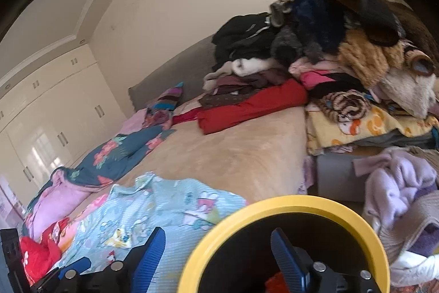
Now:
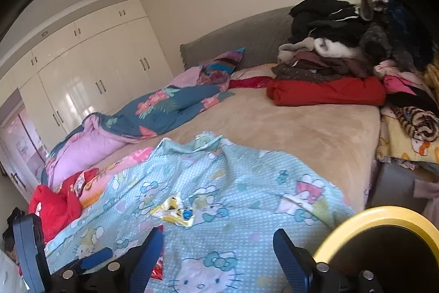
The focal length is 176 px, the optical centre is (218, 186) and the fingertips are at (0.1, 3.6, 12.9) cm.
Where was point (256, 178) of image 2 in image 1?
[172, 203]
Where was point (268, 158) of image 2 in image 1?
[180, 186]
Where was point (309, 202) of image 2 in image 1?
[205, 212]
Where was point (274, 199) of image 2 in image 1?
[181, 216]
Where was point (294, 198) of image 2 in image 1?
[193, 212]
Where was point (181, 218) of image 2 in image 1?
[123, 242]
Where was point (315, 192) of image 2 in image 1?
[210, 203]
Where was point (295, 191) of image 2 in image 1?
[196, 206]
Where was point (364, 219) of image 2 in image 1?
[242, 216]
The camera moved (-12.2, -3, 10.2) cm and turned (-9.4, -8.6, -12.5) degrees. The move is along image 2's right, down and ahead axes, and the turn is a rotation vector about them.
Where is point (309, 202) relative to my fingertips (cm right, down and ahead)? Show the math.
Same point in image 1: (205, 212)
Lens distortion: too large to triangulate
Estimated depth ≈ 25.0 cm
Right of the camera ≈ 14.3 cm
Down from the camera ≈ 2.6 cm
From the fingertips = (right, down, depth) - fingertips = (14.3, 2.6, 25.0) - (0.1, 3.6, 12.9) = (14.2, -1.0, 12.1) cm
Between the fingers? no
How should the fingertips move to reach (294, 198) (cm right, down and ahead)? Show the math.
Same point in image 1: (193, 212)
Lens distortion: too large to triangulate
Estimated depth ≈ 25.8 cm
Right of the camera ≈ 12.0 cm
Down from the camera ≈ 1.9 cm
From the fingertips = (right, down, depth) - fingertips = (12.0, 1.9, 25.8) - (0.1, 3.6, 12.9) = (11.9, -1.7, 12.9) cm
Between the fingers? no
